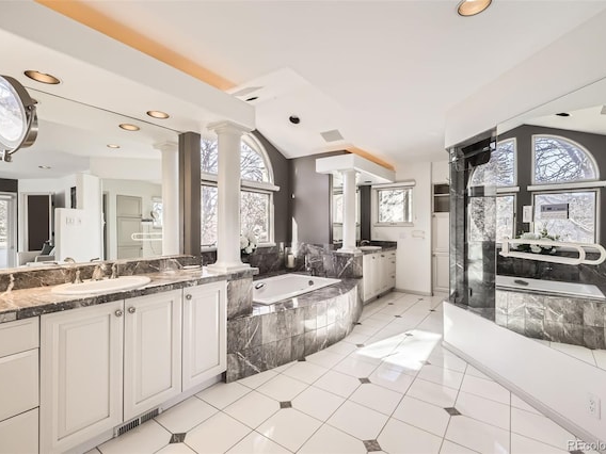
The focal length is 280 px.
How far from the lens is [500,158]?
2710 millimetres

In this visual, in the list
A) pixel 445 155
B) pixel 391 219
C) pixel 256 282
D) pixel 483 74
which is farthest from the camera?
pixel 391 219

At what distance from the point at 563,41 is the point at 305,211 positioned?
12.4 feet

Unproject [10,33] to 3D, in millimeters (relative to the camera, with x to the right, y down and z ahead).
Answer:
(-1392, -919, 1309)

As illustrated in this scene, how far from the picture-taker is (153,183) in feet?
8.82

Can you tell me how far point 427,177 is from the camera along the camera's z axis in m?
5.56

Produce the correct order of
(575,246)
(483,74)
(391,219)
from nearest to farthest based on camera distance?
(575,246), (483,74), (391,219)

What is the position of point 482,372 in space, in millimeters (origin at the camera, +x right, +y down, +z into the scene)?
(1669, 1357, 2709)

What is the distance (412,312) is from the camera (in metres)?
4.55

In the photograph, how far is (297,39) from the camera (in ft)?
7.17

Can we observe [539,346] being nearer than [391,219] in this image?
Yes

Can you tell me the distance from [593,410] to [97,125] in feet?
13.3

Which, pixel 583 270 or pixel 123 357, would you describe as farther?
pixel 583 270

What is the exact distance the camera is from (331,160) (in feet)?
15.3

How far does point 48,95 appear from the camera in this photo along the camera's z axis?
186 cm

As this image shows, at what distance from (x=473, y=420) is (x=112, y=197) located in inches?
126

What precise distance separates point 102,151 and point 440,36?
9.29ft

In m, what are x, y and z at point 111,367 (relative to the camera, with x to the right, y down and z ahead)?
(-1.17, 0.86, 1.70)

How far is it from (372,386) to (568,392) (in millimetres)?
1304

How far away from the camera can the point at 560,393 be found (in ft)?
6.61

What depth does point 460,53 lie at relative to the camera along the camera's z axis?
2356 millimetres

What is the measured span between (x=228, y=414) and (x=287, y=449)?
1.80 feet

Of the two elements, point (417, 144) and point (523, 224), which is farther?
point (417, 144)
